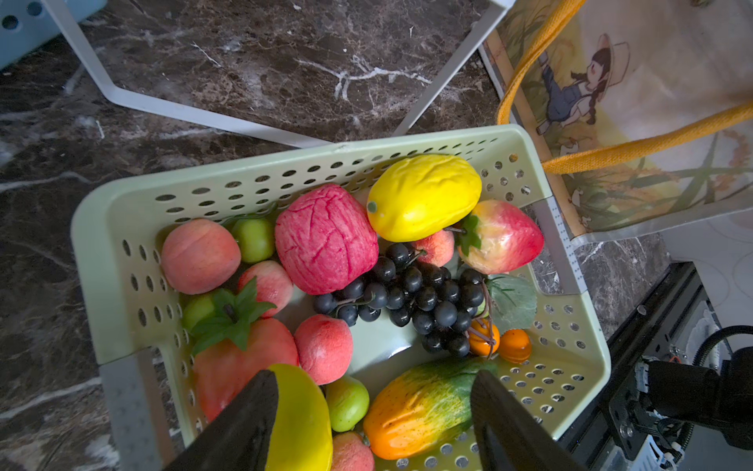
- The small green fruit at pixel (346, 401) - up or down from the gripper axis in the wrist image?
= down
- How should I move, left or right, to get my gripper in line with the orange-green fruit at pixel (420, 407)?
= right
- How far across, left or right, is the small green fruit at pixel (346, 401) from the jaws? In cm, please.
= left by 1.7
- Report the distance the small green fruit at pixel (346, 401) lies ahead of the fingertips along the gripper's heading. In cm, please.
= 5.1
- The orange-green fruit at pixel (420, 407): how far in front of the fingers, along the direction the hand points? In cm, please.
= 5.0
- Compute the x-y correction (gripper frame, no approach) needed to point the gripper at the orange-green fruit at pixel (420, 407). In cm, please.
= right by 3.3, then down by 9.0
